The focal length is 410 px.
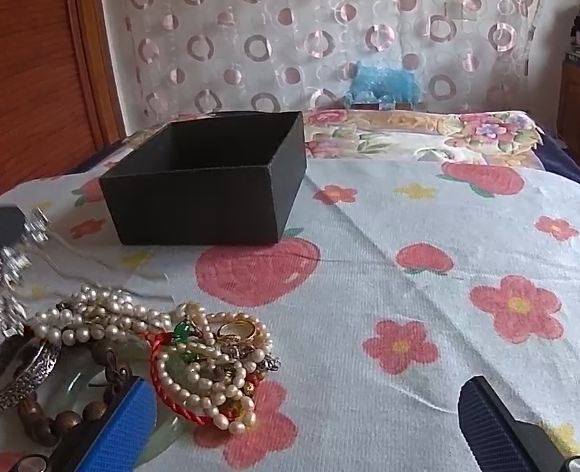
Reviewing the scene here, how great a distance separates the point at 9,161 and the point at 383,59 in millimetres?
1763

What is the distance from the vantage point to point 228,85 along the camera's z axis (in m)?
2.153

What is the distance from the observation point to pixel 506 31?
167.6 cm

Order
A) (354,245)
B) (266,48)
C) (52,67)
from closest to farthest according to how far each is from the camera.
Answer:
1. (354,245)
2. (52,67)
3. (266,48)

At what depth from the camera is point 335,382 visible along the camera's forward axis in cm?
17.5

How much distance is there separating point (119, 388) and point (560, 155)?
50.70 inches

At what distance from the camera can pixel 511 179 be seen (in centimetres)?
33.2

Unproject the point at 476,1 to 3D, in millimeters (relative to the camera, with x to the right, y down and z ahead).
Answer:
(898, -1189, 1646)

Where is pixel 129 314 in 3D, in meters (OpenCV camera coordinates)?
(-0.088, 0.041, 0.209)

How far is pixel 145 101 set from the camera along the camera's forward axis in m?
2.261

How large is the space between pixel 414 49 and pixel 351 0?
1.335 ft

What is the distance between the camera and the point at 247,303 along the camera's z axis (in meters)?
0.227

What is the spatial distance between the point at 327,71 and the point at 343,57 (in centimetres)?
11.4

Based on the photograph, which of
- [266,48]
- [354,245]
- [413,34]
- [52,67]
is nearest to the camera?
[354,245]

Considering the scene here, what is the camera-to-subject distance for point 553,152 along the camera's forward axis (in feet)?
3.462

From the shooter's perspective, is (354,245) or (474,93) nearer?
(354,245)

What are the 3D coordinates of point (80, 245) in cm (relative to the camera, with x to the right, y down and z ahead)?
(-17.3, 0.5, 30.9)

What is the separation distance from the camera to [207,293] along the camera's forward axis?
23.9 centimetres

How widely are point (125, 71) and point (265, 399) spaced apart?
97.01 inches

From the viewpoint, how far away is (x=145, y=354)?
198 millimetres

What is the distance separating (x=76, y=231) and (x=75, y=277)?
0.077 m

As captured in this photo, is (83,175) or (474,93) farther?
(474,93)

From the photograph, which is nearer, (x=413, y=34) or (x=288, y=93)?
(x=413, y=34)
